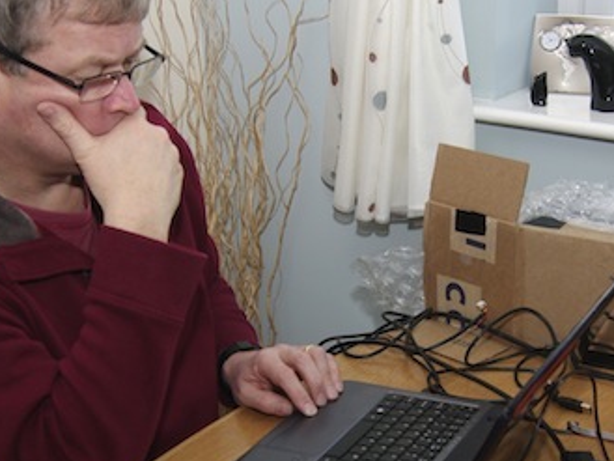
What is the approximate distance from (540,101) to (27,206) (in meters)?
1.10

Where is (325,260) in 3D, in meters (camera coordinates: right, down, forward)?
(0.04, 0.07, 2.52)

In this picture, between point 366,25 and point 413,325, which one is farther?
point 366,25

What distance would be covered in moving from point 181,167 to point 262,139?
3.28ft

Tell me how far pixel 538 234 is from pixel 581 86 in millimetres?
779

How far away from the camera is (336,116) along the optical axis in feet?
7.28

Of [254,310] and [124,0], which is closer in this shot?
[124,0]

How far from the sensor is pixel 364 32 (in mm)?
2046

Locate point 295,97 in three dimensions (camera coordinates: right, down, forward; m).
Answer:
(-0.02, -0.29, 2.43)

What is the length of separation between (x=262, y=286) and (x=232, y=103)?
0.44 meters

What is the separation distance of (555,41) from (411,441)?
118 cm

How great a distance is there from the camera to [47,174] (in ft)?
4.65

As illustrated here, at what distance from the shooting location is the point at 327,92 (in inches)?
92.7

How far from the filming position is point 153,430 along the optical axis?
1.26 m

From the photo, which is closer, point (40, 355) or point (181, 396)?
point (40, 355)

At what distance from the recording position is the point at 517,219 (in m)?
1.53

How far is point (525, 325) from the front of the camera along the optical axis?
154 centimetres

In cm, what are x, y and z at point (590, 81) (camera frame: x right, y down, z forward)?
(54, -29, 213)

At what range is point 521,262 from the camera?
153 cm

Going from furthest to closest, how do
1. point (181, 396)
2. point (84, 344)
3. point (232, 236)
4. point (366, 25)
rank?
point (232, 236), point (366, 25), point (181, 396), point (84, 344)

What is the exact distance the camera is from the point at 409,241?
7.69 ft

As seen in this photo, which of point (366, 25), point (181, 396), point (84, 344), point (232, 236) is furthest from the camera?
point (232, 236)

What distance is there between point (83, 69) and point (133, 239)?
22 cm
